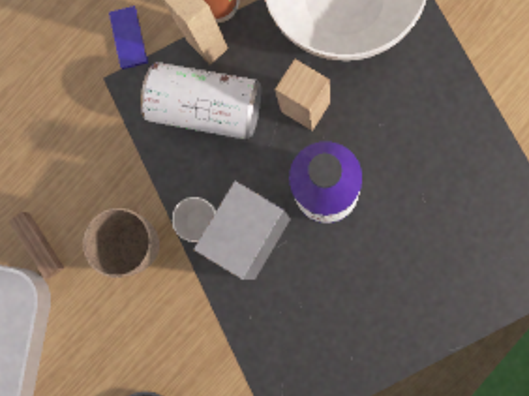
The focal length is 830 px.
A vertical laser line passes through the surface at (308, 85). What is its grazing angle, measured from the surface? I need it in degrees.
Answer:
89
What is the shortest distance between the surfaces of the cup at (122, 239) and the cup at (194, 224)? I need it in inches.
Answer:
0.8
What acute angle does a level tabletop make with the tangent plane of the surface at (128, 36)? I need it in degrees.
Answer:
1
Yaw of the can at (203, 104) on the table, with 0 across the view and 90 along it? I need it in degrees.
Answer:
11
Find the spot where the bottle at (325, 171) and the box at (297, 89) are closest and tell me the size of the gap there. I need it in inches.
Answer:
1.4
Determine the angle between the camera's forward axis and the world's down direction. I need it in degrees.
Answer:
7
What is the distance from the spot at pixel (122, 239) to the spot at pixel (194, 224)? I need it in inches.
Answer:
3.2
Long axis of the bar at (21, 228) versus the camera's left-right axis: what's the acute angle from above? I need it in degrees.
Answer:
55
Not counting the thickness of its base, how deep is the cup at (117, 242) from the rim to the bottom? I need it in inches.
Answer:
3.4
